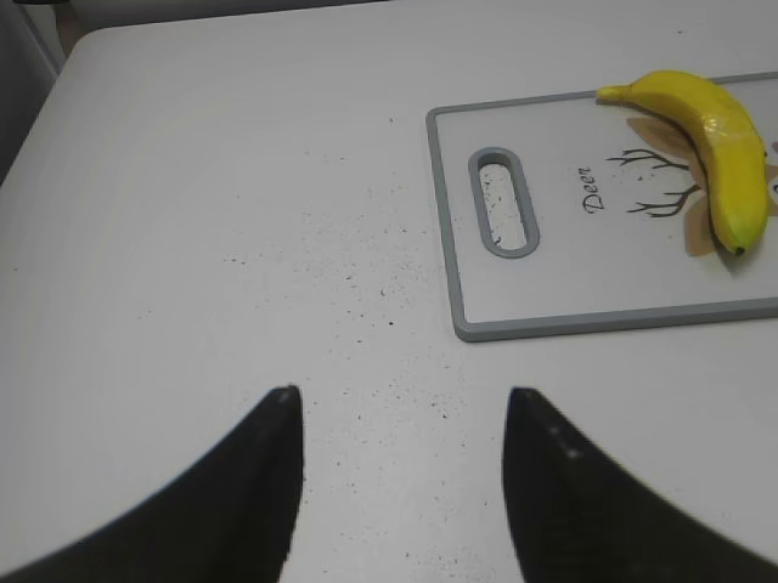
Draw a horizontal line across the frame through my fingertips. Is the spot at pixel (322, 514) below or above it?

below

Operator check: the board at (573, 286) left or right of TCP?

right

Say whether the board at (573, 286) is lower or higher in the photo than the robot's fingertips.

higher

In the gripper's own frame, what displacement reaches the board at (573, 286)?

right: 11.2 cm; down: 6.9 cm; forward: 25.8 cm

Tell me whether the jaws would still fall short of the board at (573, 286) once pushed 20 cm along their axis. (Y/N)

Y

